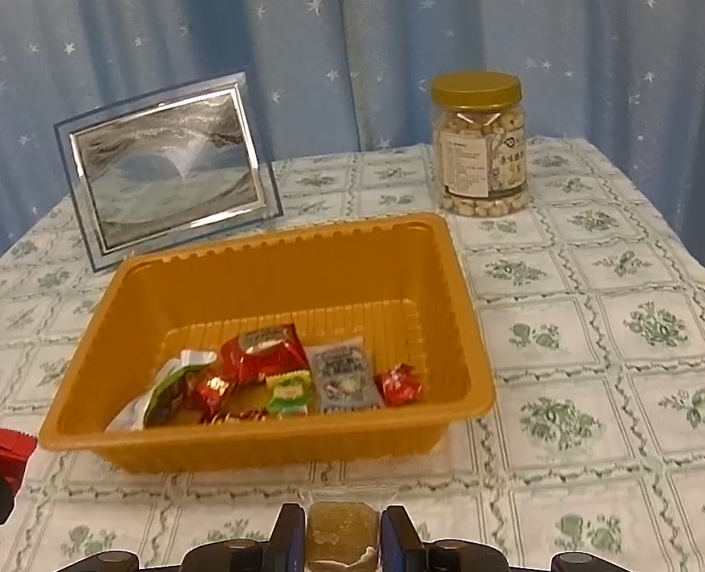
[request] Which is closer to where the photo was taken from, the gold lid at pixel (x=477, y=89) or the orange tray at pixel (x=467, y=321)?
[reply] orange tray
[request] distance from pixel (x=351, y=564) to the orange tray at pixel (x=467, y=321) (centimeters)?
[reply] 24
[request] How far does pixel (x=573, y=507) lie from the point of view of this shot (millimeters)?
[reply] 285
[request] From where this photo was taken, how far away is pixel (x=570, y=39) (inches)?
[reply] 28
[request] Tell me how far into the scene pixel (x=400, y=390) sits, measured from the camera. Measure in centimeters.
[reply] 36
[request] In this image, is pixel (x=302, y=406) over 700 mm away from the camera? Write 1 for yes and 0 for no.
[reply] 0
